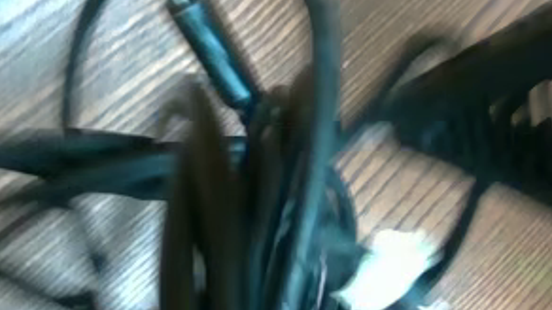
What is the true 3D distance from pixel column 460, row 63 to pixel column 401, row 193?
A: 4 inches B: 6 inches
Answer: B
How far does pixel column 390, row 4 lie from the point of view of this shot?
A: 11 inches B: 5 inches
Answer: A
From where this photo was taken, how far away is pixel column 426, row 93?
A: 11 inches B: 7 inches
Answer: B
